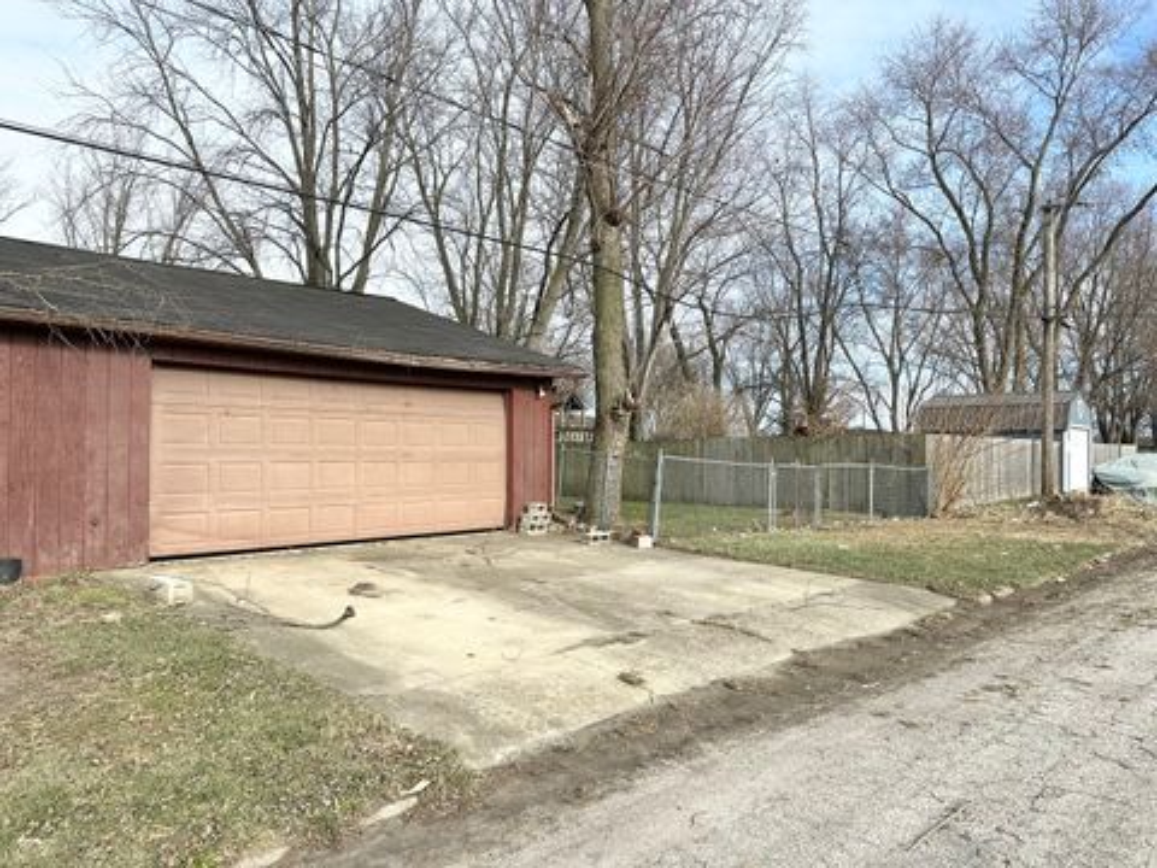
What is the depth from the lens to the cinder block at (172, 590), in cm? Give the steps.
Opposite edges: (151, 589), (194, 590)
Real size parallel to the image plane: about 36.9 cm
Size in pixels = sqrt((194 - 151)^2 + (590 - 589)^2) = 43 px
Focal length: about 960 px
Distance = focal length * real size / size in pixels = 960 * 36.9 / 43 = 823.8 cm
